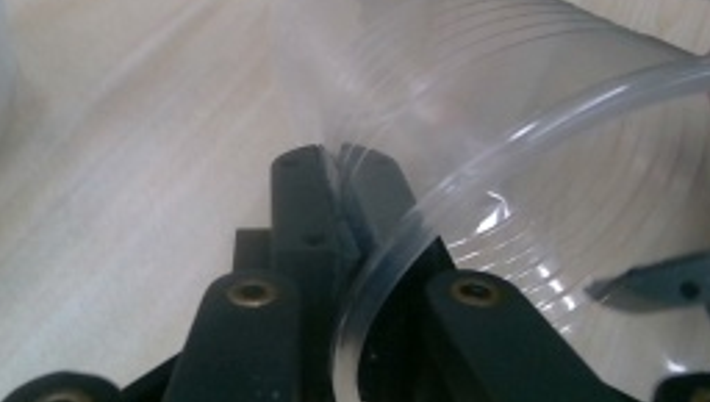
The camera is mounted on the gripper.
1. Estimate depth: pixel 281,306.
0.070 m
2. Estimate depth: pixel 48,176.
0.161 m
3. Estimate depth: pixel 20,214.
0.154 m
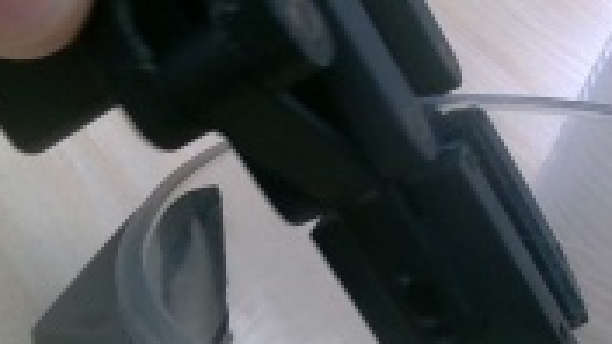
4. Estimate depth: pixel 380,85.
0.091 m
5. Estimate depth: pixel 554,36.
0.358 m
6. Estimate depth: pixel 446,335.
0.080 m
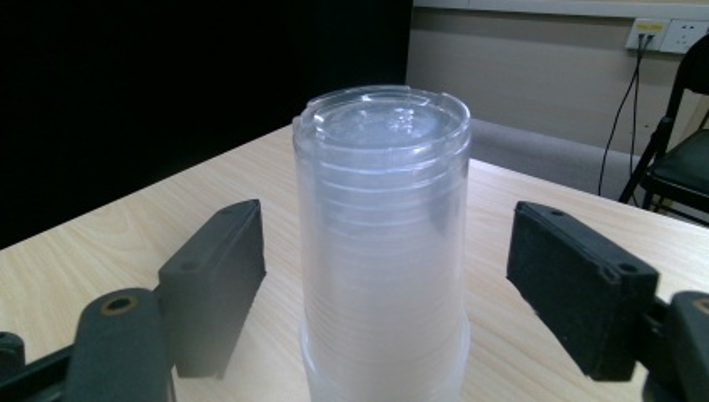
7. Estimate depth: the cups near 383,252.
0.101 m
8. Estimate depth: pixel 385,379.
0.122 m
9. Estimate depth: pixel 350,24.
1.151 m
